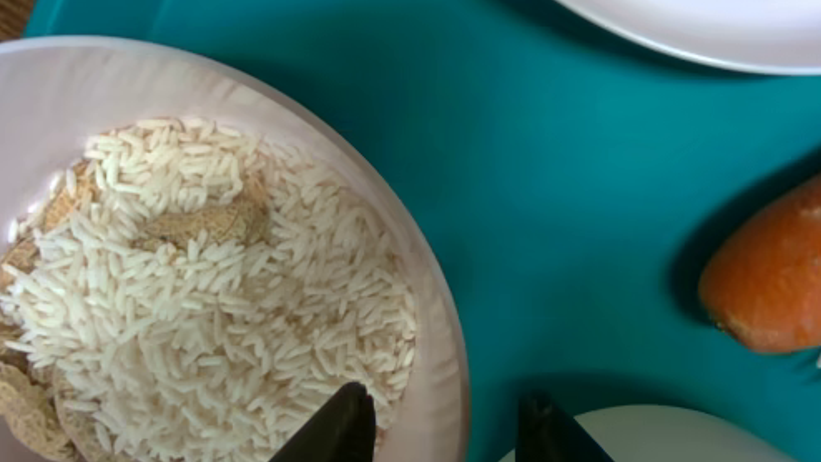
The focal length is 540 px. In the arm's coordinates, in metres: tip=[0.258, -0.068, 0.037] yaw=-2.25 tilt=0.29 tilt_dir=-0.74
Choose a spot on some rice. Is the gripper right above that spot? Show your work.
Rice: at (206, 338)
Where the gripper would land: (441, 361)
Gap right in the picture ≈ -0.048 m
Gap up in the picture ≈ 0.006 m
Picture right, in the arm's axes = (cos(yaw), sin(yaw)) = (cos(-2.25), sin(-2.25)) = (-0.628, -0.778)
Picture up, in the arm's axes = (-sin(yaw), cos(yaw)) = (0.778, -0.628)
Move = gap right · picture right + gap up · picture up = -0.048 · (-0.628, -0.778) + 0.006 · (0.778, -0.628) = (0.035, 0.034) m
New position = tip + move = (0.258, -0.068) + (0.035, 0.034) = (0.293, -0.034) m
Length of the move = √(0.035² + 0.034²) = 0.049 m
Lined up (within 0.02 m)? 0.049 ≥ 0.02, so no
